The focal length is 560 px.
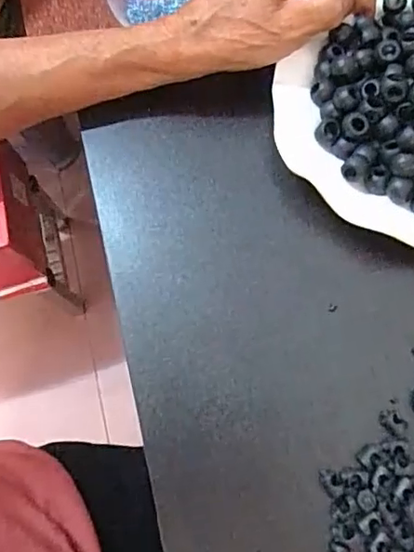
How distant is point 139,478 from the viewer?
45.4cm

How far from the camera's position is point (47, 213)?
1079 millimetres

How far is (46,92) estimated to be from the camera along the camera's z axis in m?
0.322

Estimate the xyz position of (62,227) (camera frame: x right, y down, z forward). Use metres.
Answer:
(-0.286, -0.103, 1.144)

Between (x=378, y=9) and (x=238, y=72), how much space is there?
9.7 cm

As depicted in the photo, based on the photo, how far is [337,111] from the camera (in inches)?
11.96

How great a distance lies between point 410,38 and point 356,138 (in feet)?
0.209

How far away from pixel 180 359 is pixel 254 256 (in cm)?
6.8

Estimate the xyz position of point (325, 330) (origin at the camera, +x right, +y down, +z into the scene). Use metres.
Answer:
(0.064, 0.028, 0.302)

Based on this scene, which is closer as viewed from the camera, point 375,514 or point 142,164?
point 375,514

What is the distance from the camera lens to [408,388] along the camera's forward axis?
0.954ft

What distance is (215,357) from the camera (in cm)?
30.4

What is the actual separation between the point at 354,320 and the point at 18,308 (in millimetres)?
931

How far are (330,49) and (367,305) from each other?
0.150 meters

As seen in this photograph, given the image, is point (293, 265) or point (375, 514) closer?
point (375, 514)

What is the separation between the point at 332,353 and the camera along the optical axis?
0.985ft

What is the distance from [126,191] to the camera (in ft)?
1.064

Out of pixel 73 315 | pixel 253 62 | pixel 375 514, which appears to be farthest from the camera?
pixel 73 315

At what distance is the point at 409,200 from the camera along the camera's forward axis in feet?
0.956

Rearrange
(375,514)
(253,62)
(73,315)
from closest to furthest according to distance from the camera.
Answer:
(375,514), (253,62), (73,315)

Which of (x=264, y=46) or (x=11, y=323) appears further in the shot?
(x=11, y=323)

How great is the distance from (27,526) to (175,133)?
0.259 metres

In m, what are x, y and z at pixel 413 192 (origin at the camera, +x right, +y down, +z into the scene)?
(0.110, -0.045, 0.289)
